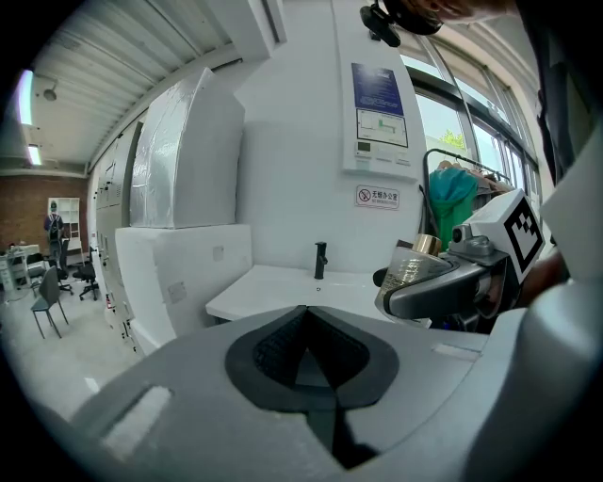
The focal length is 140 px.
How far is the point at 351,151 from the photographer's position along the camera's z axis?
0.630 metres

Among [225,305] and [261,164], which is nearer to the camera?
[225,305]

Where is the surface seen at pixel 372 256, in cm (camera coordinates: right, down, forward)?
(37.5, 9.6, 71.6)

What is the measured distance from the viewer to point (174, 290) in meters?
0.309

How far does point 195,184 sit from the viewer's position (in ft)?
1.355

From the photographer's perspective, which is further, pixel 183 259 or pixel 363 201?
pixel 363 201

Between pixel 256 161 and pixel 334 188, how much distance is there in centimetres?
44.6

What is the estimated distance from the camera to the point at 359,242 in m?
0.714

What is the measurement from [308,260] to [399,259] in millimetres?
617

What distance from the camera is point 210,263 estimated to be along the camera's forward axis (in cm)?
45.6

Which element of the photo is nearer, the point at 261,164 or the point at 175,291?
the point at 175,291

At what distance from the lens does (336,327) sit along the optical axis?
0.227ft

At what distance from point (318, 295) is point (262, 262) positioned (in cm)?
38.8

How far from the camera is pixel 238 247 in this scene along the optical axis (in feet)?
2.060

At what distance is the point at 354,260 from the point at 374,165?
504 millimetres

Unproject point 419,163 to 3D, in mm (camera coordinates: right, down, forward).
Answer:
(642, -415, 595)

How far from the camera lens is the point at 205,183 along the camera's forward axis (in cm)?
45.9

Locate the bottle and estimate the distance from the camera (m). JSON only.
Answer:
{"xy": [414, 268], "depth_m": 0.120}
